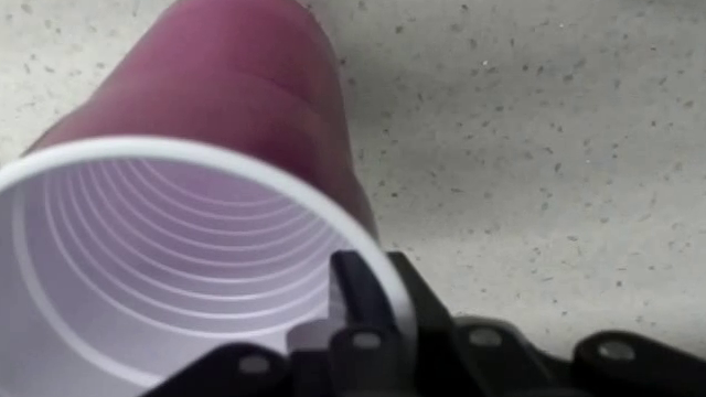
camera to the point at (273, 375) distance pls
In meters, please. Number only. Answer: 0.115
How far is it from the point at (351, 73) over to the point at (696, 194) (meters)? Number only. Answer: 0.138
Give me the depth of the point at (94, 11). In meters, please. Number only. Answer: 0.259
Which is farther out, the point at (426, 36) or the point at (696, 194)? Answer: point at (696, 194)
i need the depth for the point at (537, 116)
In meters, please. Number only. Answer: 0.294
